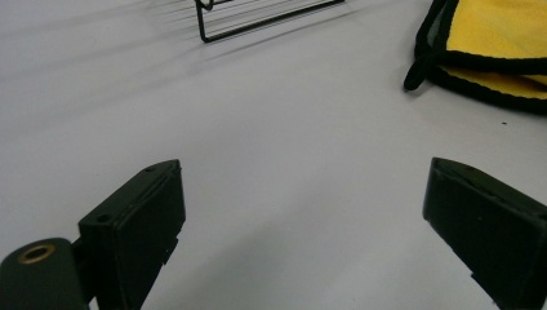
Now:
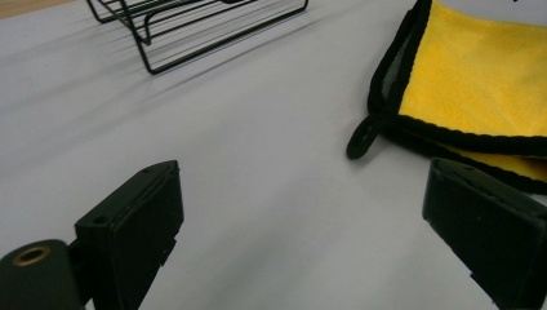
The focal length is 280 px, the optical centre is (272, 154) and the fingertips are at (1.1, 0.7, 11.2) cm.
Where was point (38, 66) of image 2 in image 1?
[100, 28]
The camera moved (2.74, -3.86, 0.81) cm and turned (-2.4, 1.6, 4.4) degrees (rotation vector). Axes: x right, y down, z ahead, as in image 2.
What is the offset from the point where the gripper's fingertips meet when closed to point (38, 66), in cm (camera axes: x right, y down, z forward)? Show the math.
Match in image 1: (100, 28)
Lens distortion: small
Corrected for the turn = (100, 28) rotated by (2.4, -1.6, -4.4) degrees = (76, 26)
Disparity in y = 26 - 66 = -40 px
Pixels from centre = 26 - 154 = -128 px
Depth = (focal length * move down - pixels from centre * move ahead) / disparity = (280 * (-3.86) - (-128) * 0.81) / (-40) = (-1080.8 - (-103.68)) / (-40) = -977.12 / (-40) = 24.4 cm
Right of the camera ~ -20.6 cm
Down from the camera ~ -7.7 cm
From the fingertips = (right, down, depth) - fingertips = (-20.6, -7.7, 24.4) - (1.1, 0.7, 11.2) = (-21.7, -8.4, 13.2) cm
Between the fingers? no
